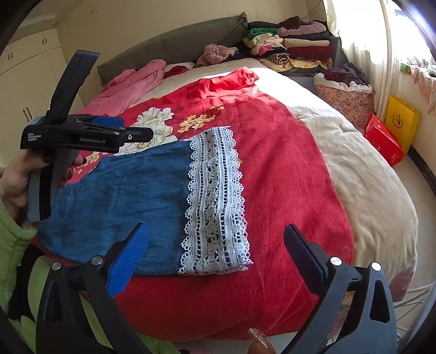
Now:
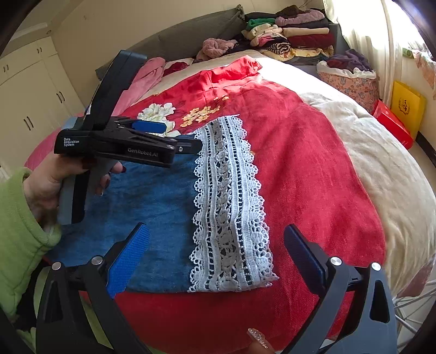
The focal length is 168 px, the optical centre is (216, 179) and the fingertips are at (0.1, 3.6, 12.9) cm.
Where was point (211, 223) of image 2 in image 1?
[200, 217]
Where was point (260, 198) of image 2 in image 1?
[242, 199]
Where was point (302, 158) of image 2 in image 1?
[282, 167]
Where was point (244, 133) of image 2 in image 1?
[233, 143]
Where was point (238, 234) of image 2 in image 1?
[221, 225]
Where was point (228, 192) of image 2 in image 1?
[216, 192]
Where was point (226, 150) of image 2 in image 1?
[217, 157]
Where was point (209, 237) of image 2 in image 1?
[198, 228]
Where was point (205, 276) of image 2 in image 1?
[193, 259]
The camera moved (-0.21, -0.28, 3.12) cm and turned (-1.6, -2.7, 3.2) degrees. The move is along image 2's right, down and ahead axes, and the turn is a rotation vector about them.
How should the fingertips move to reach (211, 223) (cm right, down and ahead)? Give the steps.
Match in image 1: (200, 217)
Lens distortion: too large to triangulate
Depth by eye ≈ 13.9 cm
Right of the camera ≈ -0.4 cm
Down from the camera ≈ 3.8 cm
Offset = (right, down, depth) - fingertips = (-0.4, 3.8, 13.9) - (0.1, 3.6, 12.9) = (-0.5, 0.2, 1.0) cm
Would closing now pinch that exact spot? maybe
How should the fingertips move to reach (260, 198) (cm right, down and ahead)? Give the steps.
Match in image 1: (242, 199)
Lens distortion: small
Without the rotation = (242, 199) rotated by (1.6, 2.7, -3.2) degrees = (251, 193)
Parallax in x = 251 - 260 = -9 px, too small to triangulate
Depth by eye ≈ 13.5 cm
Right of the camera ≈ 3.7 cm
Down from the camera ≈ 1.6 cm
Offset = (right, down, depth) - fingertips = (3.7, 1.6, 13.5) - (0.1, 3.6, 12.9) = (3.6, -2.0, 0.6) cm
Would closing now pinch that exact spot? maybe
